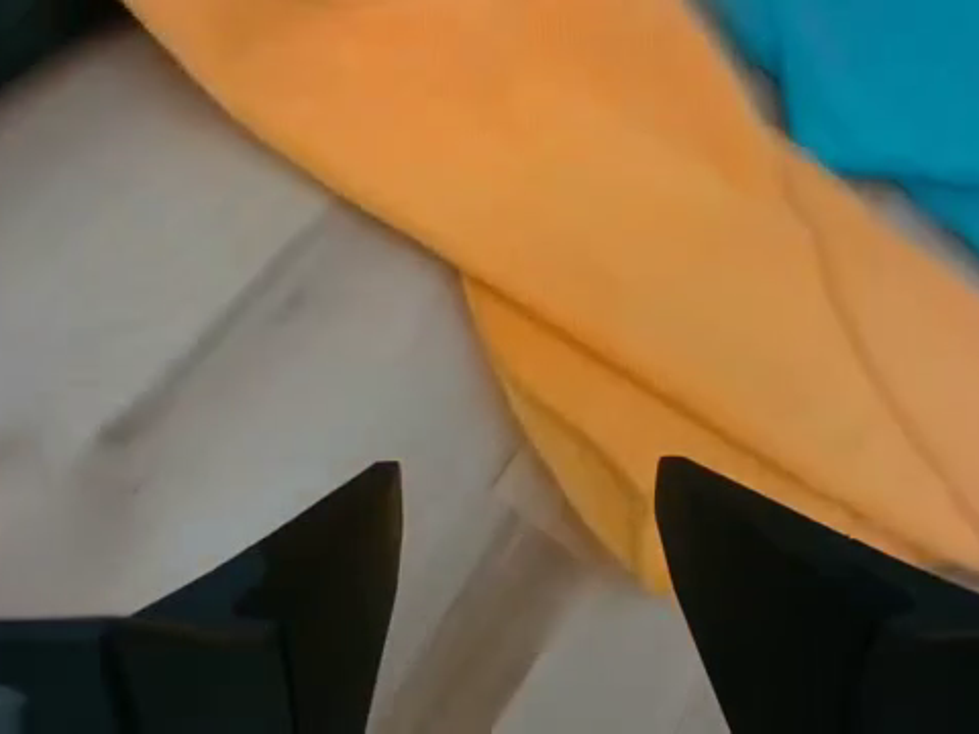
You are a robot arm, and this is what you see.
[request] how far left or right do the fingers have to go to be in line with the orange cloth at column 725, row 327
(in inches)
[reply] Right: 2.9 in
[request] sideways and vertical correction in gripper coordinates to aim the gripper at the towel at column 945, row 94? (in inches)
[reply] Right: 7.4 in, up: 2.8 in
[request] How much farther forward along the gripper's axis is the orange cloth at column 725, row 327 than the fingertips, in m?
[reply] 0.107 m
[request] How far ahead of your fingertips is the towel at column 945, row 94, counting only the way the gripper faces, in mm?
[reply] 197 mm
